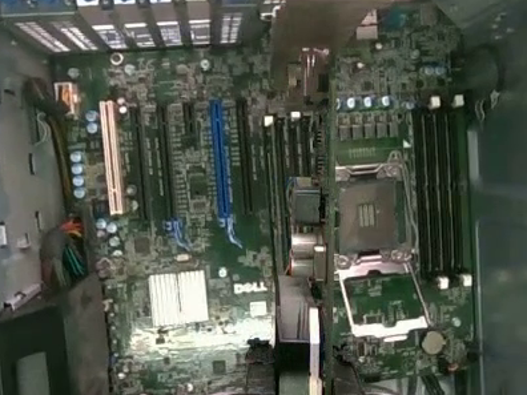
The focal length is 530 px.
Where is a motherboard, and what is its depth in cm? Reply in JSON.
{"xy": [193, 156], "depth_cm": 41.3}
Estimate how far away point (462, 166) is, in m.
0.438
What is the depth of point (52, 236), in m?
0.348
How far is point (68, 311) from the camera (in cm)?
31.2
